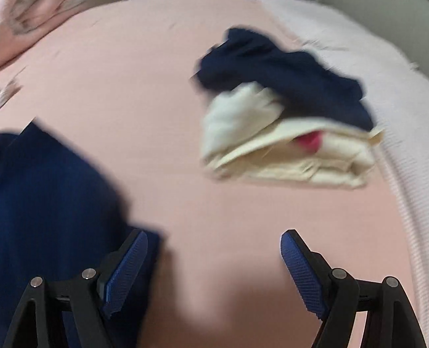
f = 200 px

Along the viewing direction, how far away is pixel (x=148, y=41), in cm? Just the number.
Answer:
27.6
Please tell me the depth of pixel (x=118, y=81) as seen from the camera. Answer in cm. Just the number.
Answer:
20.9
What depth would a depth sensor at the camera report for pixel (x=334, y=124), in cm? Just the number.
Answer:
12.7
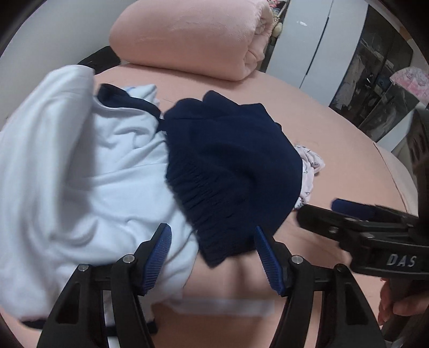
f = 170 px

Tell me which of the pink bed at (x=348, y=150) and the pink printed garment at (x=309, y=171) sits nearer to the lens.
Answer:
pink printed garment
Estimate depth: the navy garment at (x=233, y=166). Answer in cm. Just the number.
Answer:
14.0
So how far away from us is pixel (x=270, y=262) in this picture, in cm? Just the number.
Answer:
7.6
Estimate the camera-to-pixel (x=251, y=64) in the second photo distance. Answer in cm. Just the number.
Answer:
57.3
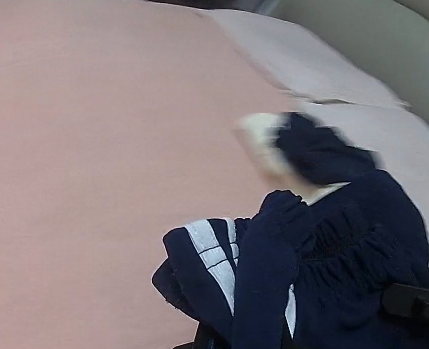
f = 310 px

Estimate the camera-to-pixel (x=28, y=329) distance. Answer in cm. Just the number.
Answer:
19.0
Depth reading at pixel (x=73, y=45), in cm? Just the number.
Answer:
57.6
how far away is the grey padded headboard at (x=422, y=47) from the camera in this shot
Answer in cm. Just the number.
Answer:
79.2
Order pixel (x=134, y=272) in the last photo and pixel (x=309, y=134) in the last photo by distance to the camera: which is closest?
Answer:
pixel (x=134, y=272) in the last photo
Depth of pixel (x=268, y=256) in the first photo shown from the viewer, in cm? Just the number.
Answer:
11.9
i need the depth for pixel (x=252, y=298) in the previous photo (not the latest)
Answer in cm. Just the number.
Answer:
12.8
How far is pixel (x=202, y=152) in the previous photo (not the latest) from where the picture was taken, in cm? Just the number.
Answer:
13.6
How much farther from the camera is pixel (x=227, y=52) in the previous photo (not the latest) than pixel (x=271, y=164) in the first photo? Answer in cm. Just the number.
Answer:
22.1
